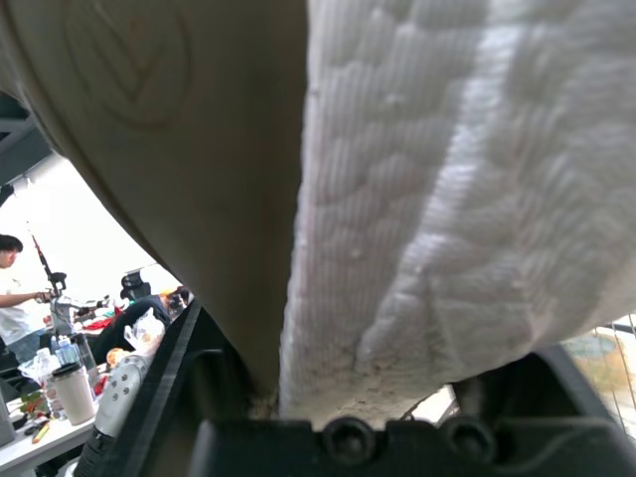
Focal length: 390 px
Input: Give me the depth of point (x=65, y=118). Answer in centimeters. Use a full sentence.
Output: The camera sees point (x=65, y=118) at a depth of 6.8 cm.
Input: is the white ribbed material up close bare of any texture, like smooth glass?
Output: No, its surface is visibly ribbed and bumpy.
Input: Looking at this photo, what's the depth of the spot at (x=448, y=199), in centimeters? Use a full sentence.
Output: In this image, the depth of the spot at (x=448, y=199) is roughly 6.3 cm.
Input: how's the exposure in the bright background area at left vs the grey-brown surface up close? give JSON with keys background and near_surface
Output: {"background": "overexposed", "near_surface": "dark"}
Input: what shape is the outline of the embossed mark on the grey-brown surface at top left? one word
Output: Circle
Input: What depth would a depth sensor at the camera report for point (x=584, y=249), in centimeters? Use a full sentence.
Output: The depth at point (x=584, y=249) is 6.6 cm.
